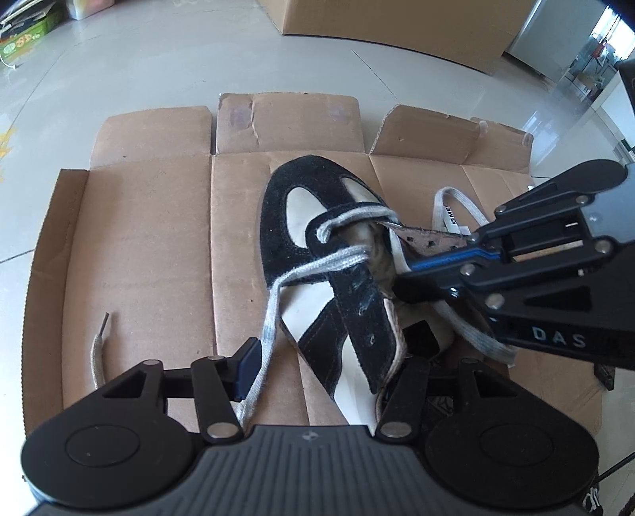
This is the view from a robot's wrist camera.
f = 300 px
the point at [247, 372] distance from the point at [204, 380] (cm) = 3.2
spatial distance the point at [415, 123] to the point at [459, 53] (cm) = 49.6
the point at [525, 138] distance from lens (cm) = 30.3
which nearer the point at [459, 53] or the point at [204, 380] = point at [204, 380]
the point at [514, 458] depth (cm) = 4.0
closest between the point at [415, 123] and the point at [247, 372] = point at [247, 372]
